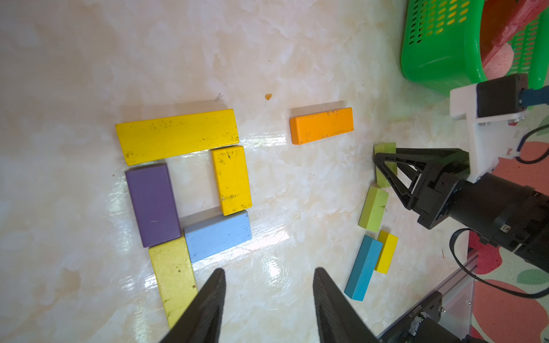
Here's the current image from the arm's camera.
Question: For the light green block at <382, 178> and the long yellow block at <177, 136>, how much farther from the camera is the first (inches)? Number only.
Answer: 5.1

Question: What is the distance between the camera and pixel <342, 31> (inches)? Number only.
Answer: 9.4

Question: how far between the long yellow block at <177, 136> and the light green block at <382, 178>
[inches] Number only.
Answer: 11.0

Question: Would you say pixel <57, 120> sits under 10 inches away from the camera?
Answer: yes

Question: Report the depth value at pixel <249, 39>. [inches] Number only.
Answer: 7.5

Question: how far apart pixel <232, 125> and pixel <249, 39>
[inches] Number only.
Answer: 3.3

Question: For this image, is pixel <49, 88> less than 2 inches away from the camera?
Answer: no

